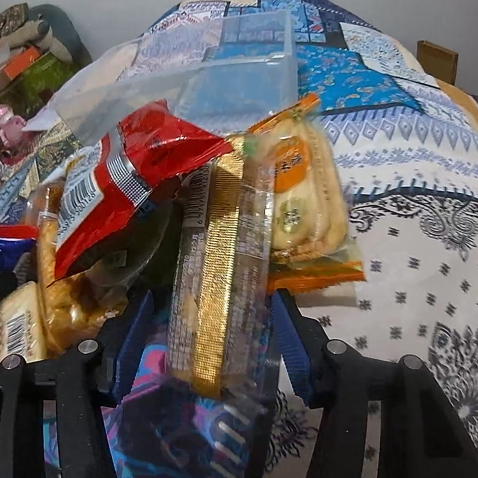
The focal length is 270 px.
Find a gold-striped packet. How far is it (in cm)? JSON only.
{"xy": [218, 272], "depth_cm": 10.4}
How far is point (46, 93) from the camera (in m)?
1.035
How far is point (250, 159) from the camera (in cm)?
11.5
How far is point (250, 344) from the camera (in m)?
0.104
